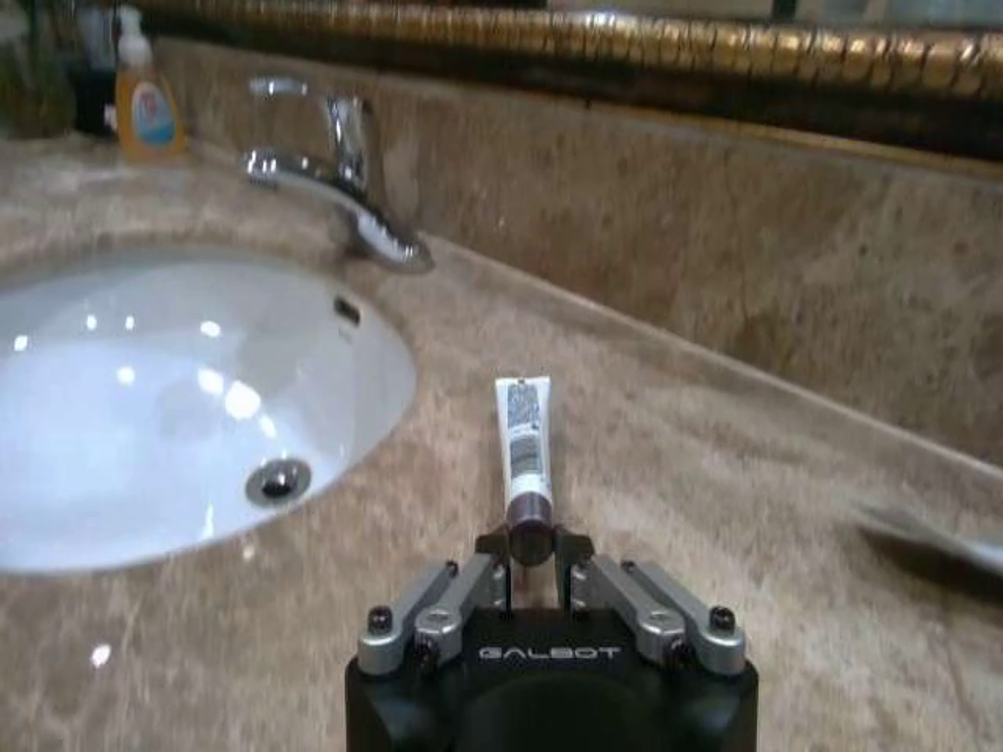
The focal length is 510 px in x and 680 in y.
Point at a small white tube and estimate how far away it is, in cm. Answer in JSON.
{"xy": [524, 398], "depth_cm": 26.3}
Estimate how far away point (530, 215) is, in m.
0.491
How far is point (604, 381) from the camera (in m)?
0.370
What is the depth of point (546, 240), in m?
0.486
